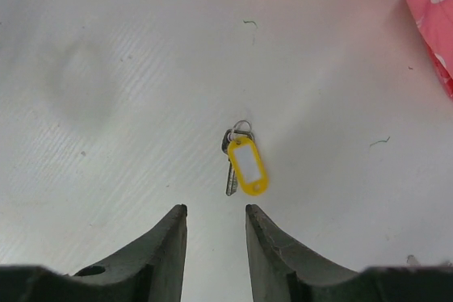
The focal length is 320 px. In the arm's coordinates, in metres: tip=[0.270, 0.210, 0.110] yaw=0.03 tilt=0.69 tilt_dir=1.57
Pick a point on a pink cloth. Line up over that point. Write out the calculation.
Pink cloth: pixel (443, 6)
Where the gripper would land: (213, 170)
Offset right in the image ≈ 0.137 m
Offset up in the image ≈ 0.108 m
Image right, in the arm's axes = (cos(yaw), sin(yaw)) = (cos(0.03), sin(0.03)) = (1.000, 0.030)
Image up, in the arm's axes = (-sin(yaw), cos(yaw)) = (-0.030, 1.000)
Move = offset right · image right + offset up · image up = 0.137 · (1.000, 0.030) + 0.108 · (-0.030, 1.000) = (0.134, 0.112) m
Target = tip + move = (0.270, 0.210) + (0.134, 0.112) = (0.404, 0.322) m
Distance to move = √(0.134² + 0.112²) = 0.175 m
Lined up already (within 0.02 m)? 0.175 ≥ 0.02, so no
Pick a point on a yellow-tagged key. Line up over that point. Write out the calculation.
Yellow-tagged key: pixel (242, 153)
Where the gripper would land: (213, 170)
Offset right in the image ≈ 0.022 m
Offset up in the image ≈ 0.014 m
Image right, in the arm's axes = (cos(yaw), sin(yaw)) = (cos(0.03), sin(0.03)) = (1.000, 0.030)
Image up, in the arm's axes = (-sin(yaw), cos(yaw)) = (-0.030, 1.000)
Move = offset right · image right + offset up · image up = 0.022 · (1.000, 0.030) + 0.014 · (-0.030, 1.000) = (0.022, 0.015) m
Target = tip + move = (0.270, 0.210) + (0.022, 0.015) = (0.292, 0.225) m
Distance to move = √(0.022² + 0.015²) = 0.027 m
Lined up already (within 0.02 m)? 0.027 ≥ 0.02, so no
